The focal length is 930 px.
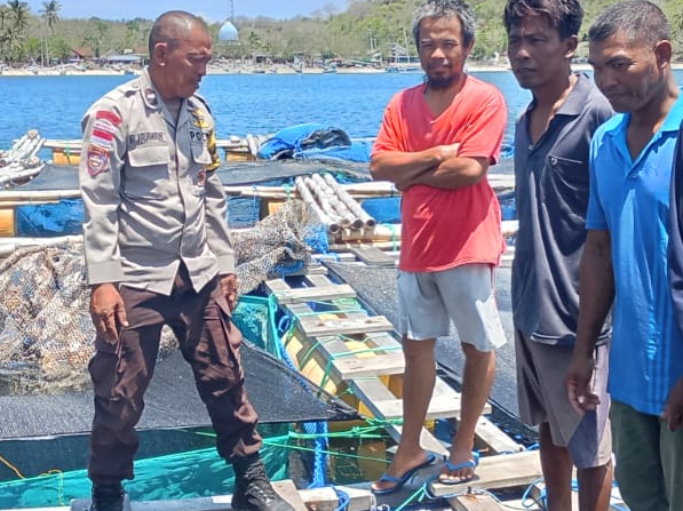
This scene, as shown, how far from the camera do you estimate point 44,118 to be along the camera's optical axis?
159 feet

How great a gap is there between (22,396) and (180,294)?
1.83 m

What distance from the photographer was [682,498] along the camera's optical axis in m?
2.39

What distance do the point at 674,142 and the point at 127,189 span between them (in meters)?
1.65

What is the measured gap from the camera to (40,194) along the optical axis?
1088cm

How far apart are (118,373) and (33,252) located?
9.31ft

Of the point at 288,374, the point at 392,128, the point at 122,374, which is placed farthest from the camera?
the point at 288,374

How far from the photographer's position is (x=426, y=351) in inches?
140

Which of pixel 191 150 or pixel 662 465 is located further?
pixel 191 150

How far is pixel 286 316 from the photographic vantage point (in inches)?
238

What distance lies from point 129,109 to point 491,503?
188cm

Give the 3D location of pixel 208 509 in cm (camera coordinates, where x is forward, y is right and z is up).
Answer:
(336, -49, -92)

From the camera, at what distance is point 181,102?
309 cm

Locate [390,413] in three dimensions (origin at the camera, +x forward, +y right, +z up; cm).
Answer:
(431, 22, -73)

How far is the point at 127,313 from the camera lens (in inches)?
116

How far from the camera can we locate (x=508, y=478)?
3.64 meters

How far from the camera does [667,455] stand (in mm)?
2400

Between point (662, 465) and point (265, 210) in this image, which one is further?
point (265, 210)

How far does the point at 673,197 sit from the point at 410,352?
5.23ft

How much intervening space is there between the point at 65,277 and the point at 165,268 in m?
2.56

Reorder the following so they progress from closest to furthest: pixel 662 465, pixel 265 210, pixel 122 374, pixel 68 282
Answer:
pixel 662 465 < pixel 122 374 < pixel 68 282 < pixel 265 210

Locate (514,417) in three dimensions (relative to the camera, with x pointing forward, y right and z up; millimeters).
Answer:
(4773, 868, -821)

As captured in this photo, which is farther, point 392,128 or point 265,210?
point 265,210
